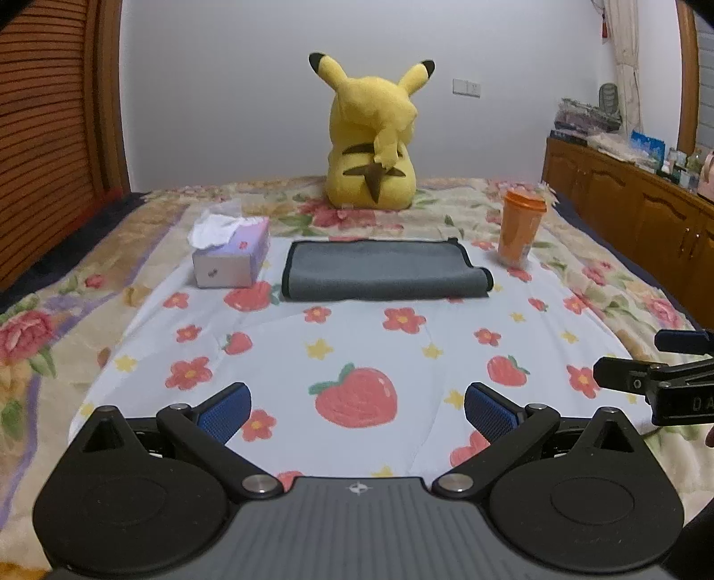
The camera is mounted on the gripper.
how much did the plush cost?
can't tell from the photo.

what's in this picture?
a robot gripper faces a white cloth with strawberries, flowers and stars on a floral cover, with a tissue box, a grey cloth, an orange cup and a yellow plush on top.

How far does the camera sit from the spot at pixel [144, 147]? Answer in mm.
1451

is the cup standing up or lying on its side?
it's standing upright.

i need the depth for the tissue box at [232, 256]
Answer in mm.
431

